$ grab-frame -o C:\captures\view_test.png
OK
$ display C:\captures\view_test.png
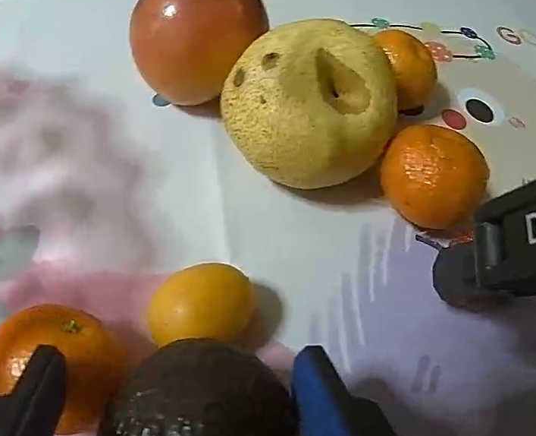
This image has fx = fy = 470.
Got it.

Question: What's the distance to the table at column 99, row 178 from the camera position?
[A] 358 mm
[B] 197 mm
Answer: [B] 197 mm

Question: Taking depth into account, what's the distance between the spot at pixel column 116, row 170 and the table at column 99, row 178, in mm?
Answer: 9 mm

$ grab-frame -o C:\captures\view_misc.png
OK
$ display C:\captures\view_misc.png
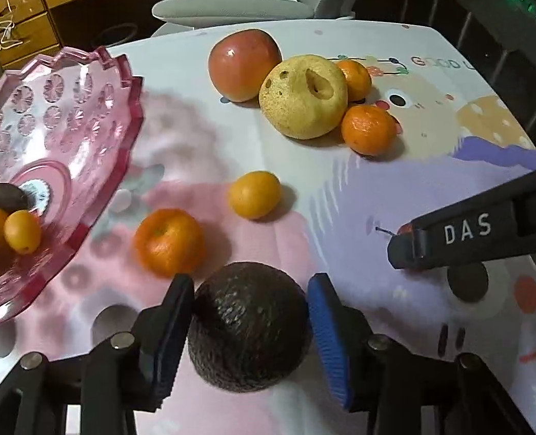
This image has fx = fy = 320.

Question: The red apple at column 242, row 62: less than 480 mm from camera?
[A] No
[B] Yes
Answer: [B] Yes

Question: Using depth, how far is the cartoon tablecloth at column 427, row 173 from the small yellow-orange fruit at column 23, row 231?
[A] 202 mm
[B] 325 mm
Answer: [B] 325 mm

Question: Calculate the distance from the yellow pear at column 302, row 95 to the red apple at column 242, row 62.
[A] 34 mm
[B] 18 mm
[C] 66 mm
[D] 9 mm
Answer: [C] 66 mm

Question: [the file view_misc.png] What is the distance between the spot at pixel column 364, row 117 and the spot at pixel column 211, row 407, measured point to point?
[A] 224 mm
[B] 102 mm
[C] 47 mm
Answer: [A] 224 mm

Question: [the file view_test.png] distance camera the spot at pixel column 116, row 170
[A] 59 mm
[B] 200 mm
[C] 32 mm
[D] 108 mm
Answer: [B] 200 mm

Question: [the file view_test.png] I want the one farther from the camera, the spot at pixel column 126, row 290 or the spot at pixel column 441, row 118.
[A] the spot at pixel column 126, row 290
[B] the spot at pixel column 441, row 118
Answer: [B] the spot at pixel column 441, row 118

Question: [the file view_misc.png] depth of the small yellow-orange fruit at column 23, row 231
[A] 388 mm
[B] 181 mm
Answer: [B] 181 mm

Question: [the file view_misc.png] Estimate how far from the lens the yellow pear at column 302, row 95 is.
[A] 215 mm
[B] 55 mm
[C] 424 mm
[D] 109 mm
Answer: [A] 215 mm

